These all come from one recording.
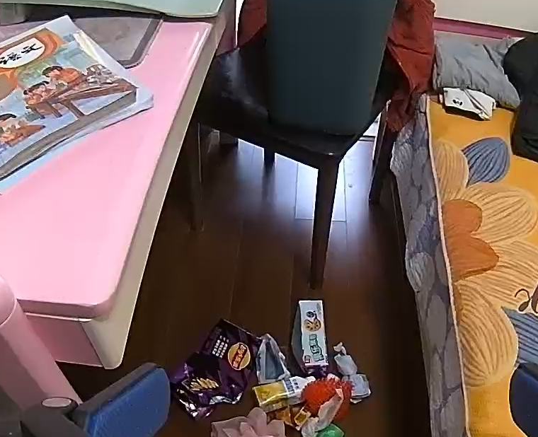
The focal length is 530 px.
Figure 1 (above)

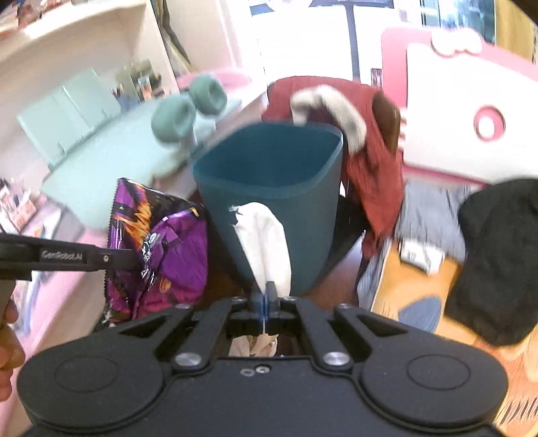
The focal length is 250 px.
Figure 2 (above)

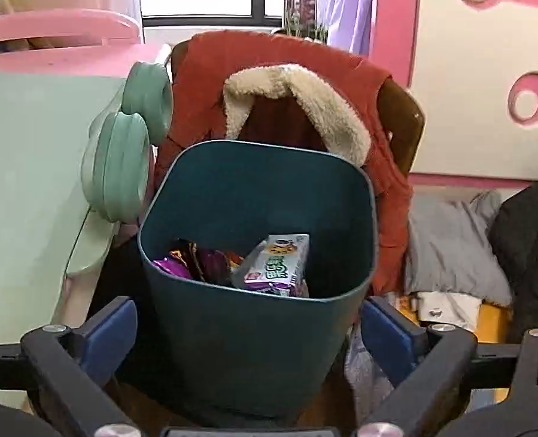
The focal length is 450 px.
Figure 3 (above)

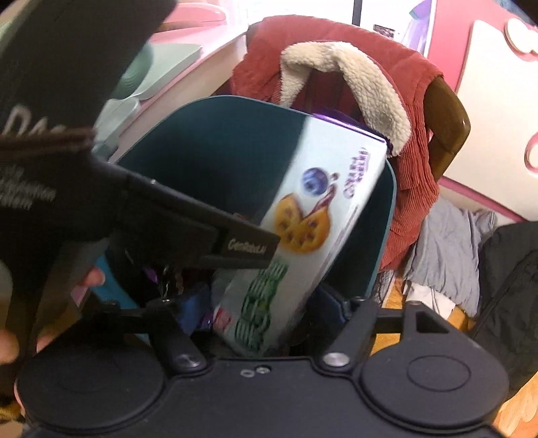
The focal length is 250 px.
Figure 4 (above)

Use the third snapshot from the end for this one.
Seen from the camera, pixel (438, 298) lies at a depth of 18.3 inches.
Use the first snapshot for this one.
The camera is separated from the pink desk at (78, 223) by 17.0 inches.
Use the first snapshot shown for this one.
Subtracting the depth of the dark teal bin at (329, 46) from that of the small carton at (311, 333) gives 12.8 inches.
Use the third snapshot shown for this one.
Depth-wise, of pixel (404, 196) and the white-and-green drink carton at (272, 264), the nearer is the white-and-green drink carton at (272, 264).
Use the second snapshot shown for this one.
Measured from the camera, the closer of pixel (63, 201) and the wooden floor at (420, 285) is pixel (63, 201).
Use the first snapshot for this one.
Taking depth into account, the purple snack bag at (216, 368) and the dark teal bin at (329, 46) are 26.7 inches apart.
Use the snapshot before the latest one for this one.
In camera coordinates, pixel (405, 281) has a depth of 28.7 inches.
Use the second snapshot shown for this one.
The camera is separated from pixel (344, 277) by 40.1 inches.
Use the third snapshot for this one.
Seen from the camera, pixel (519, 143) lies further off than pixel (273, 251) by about 10.3 inches.
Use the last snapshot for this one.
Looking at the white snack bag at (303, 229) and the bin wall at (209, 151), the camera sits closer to the white snack bag.
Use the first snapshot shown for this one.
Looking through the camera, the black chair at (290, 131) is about 37.8 inches away.
